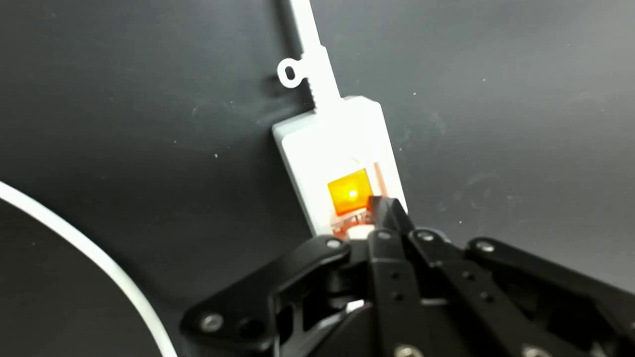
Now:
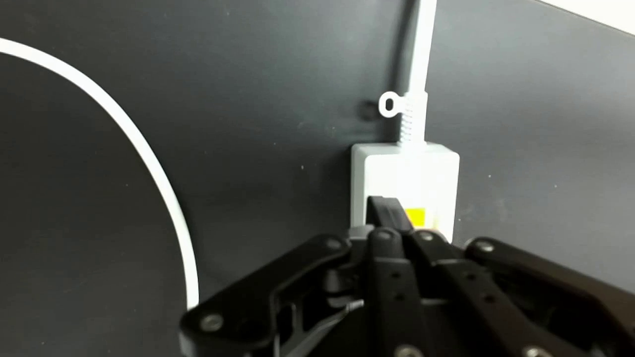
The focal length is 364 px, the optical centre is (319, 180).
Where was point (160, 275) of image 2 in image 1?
[117, 318]
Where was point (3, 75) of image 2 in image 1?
out of view
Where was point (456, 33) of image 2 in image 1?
out of view
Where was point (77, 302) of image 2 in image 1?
out of view
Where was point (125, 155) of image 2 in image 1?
[15, 213]
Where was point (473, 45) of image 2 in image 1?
out of view
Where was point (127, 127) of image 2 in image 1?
[2, 183]
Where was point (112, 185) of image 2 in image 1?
[17, 249]
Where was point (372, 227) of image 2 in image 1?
on the gripper
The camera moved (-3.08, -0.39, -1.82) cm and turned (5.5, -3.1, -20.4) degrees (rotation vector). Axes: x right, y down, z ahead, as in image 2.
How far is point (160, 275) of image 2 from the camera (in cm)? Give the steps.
In image 1: (117, 318)
Lens distortion: small
Without the rotation = (117, 318) rotated by (-5.5, 3.1, 20.4) degrees = (95, 277)
Shift in x = 95 - 160 = -65 px
Pixels from centre = 95 - 319 = -224 px
Depth = (focal length × move right - pixels from centre × move ahead) / shift = (364 × (-3.08) - (-224) × (-1.82)) / (-65) = (-1121.12 - 407.68) / (-65) = -1528.8 / (-65) = 23.5 cm
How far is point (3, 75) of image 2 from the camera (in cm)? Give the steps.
In image 1: out of view, so can't triangulate
Depth by eye ≈ 19.4 cm
